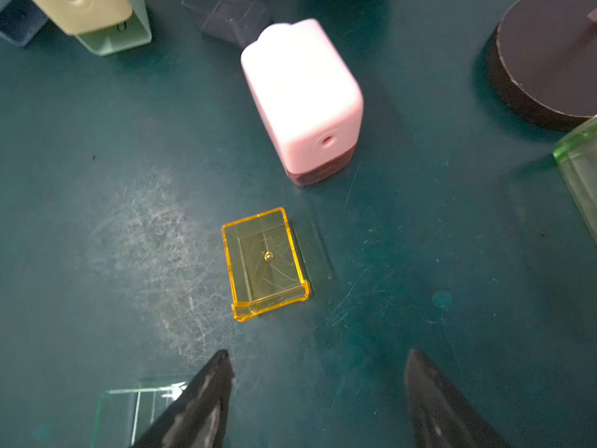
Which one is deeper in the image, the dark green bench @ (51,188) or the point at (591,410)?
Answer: I'd go with the dark green bench @ (51,188).
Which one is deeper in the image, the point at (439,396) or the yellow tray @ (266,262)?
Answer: I'd go with the yellow tray @ (266,262).
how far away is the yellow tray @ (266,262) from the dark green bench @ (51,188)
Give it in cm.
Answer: It comes to 19.1 cm.
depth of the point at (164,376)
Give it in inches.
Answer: It's roughly 7.6 in from the lens.
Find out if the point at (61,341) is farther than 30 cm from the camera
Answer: No.
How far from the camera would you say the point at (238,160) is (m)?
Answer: 0.227 m or so.
